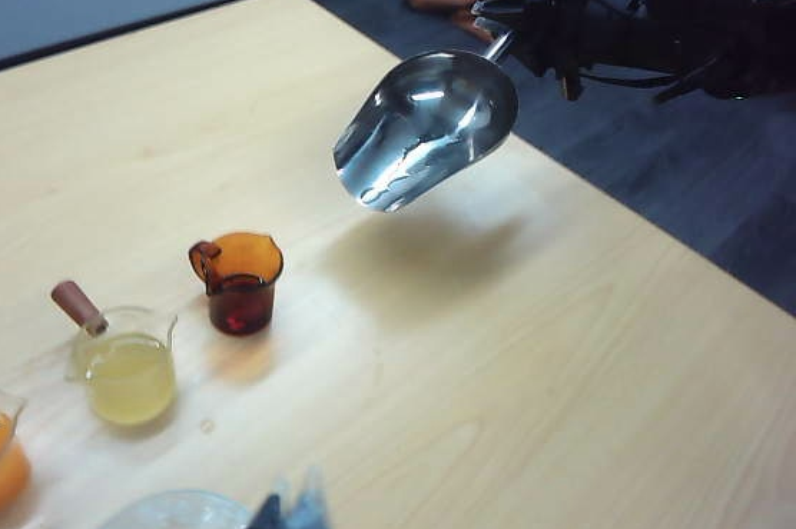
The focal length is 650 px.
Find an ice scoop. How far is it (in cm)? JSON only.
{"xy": [427, 127], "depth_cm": 53.4}
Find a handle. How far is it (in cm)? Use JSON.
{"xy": [500, 47], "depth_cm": 59.0}
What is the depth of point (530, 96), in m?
2.145
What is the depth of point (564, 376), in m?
0.516
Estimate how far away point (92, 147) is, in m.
0.617
